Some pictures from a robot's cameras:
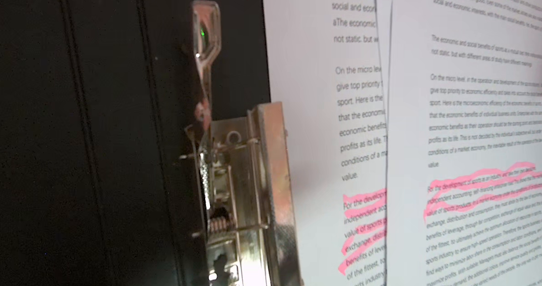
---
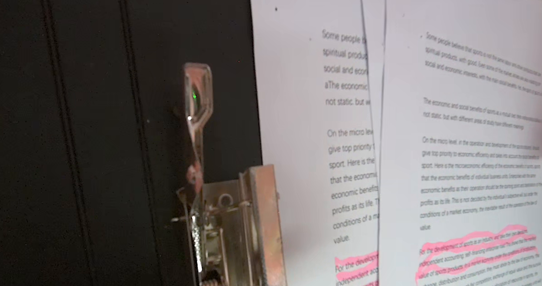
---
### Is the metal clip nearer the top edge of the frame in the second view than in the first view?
no

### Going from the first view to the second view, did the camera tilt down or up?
up

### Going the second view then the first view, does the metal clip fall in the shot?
no

